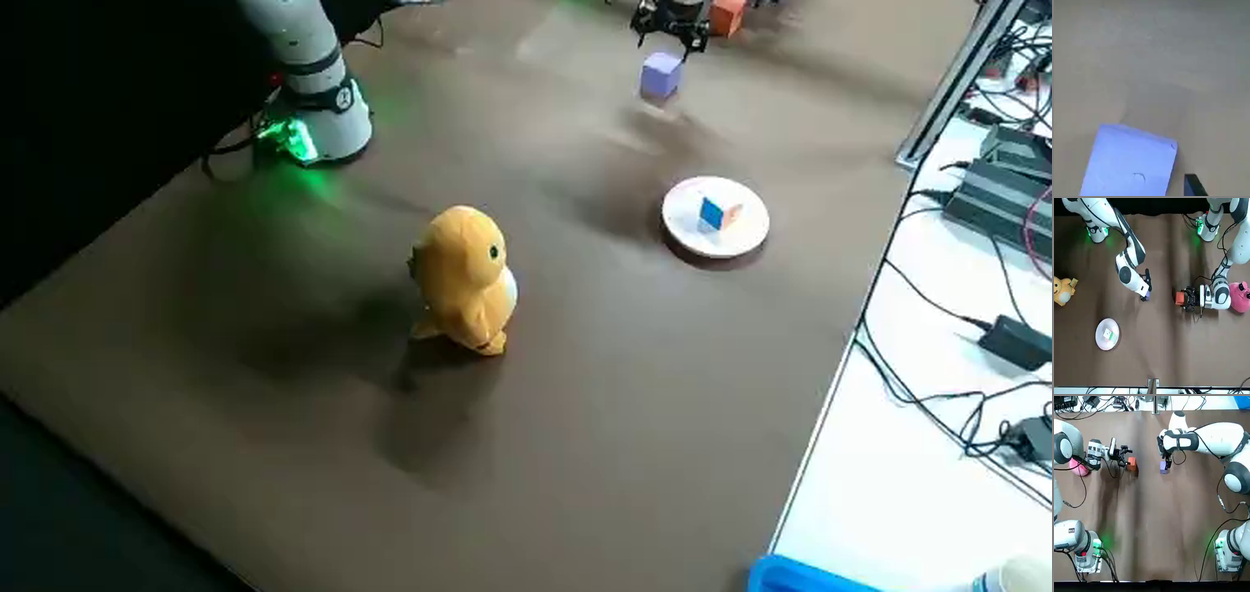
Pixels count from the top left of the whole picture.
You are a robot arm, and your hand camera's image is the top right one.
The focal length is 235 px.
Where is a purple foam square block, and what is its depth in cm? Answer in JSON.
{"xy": [1130, 173], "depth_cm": 17.2}
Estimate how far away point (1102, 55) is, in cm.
25.1
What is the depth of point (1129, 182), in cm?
17.1
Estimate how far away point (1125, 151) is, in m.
0.176
